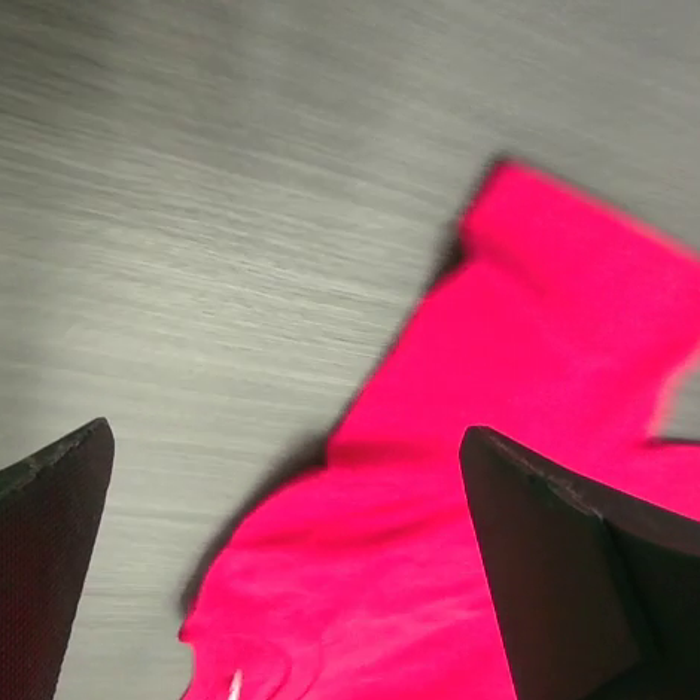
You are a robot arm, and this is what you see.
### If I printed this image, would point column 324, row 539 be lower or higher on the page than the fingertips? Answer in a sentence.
In the image, point column 324, row 539 appears lower than the fingertips.

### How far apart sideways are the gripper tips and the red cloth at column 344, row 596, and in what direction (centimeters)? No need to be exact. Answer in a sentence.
The lateral shift required before the jaws line up with the red cloth at column 344, row 596 is 3 centimeters right.

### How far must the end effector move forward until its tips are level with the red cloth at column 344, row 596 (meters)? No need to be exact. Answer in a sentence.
Only counting the approach direction, the red cloth at column 344, row 596 is forward of the fingertip plane by 0.04 meters.

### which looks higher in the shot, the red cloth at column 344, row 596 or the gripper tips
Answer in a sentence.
The gripper tips are higher in the shot.

